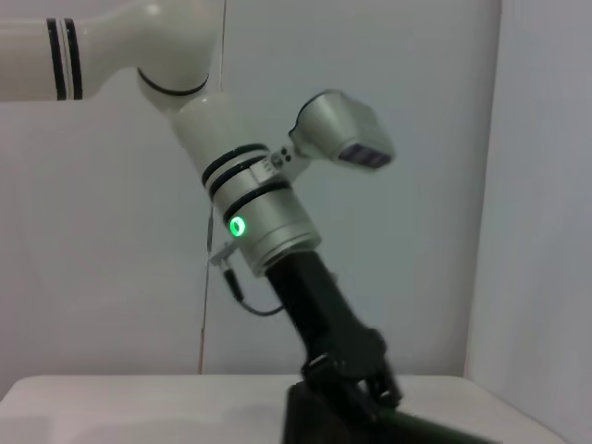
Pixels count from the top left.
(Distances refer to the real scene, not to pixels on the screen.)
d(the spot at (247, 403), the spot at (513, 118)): 19.4 in
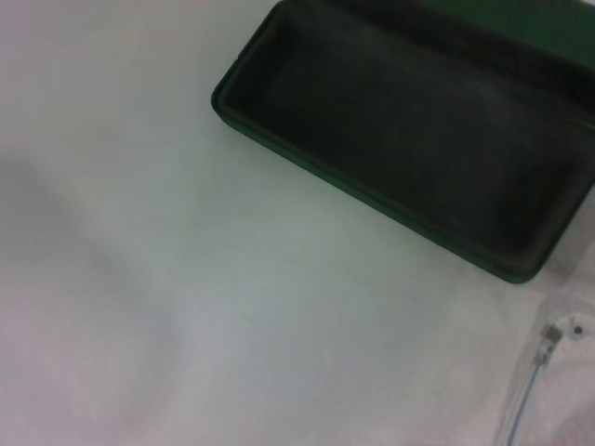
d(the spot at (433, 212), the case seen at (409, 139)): 1.4 in
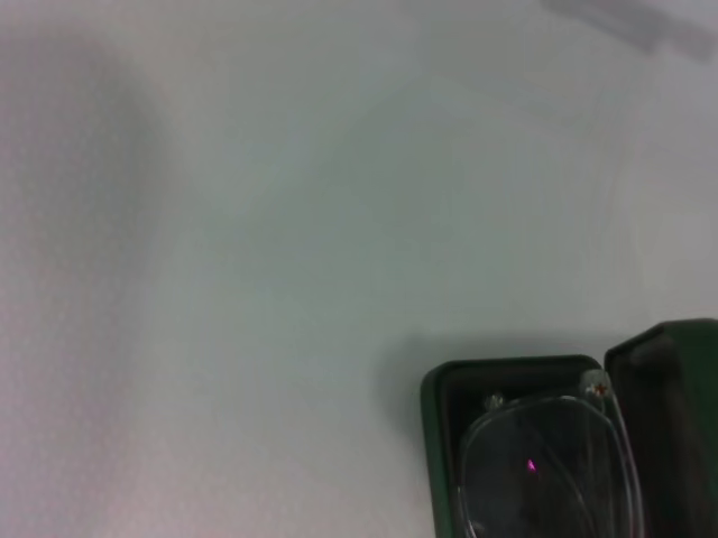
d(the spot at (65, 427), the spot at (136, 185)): 3.4 in
